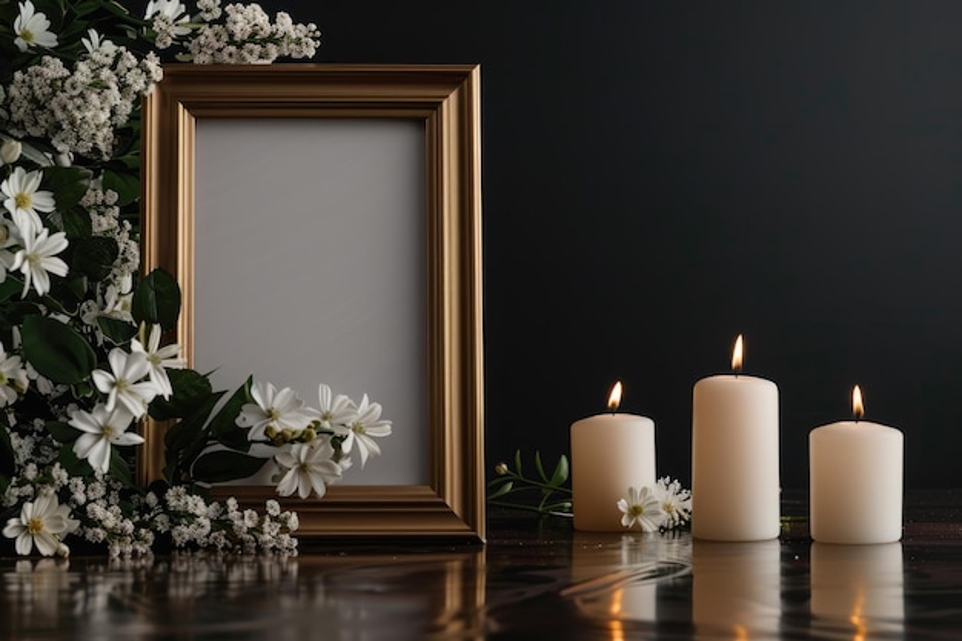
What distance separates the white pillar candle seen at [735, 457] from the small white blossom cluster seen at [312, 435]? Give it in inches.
12.4 inches
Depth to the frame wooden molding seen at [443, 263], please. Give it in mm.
1270 millimetres
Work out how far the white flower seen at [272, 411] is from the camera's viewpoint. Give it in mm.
1226 millimetres
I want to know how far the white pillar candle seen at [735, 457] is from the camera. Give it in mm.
1307 millimetres
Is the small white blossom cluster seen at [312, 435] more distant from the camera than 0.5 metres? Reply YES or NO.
YES
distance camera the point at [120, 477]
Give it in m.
1.219 metres
